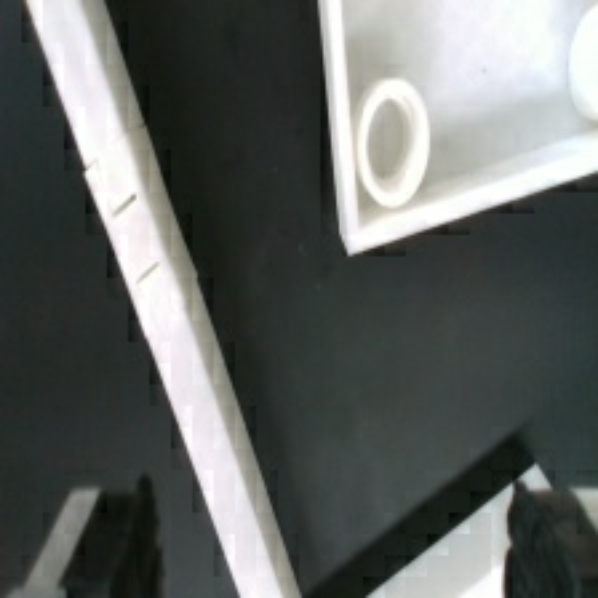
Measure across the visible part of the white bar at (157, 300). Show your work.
True span ≈ 3.2 cm
Endpoints: (135, 308), (198, 287)
Span in pixels = sqrt((198 - 135)^2 + (308 - 287)^2) = 66 px
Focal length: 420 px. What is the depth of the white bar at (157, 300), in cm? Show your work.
Depth = focal length * true span / span in pixels = 420 * 3.2 / 66 = 20.4 cm
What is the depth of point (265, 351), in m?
0.236
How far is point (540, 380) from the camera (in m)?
0.247
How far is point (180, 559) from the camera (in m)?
0.254
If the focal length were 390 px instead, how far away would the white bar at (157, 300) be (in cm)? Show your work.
Depth = focal length * true span / span in pixels = 390 * 3.2 / 66 = 18.9 cm
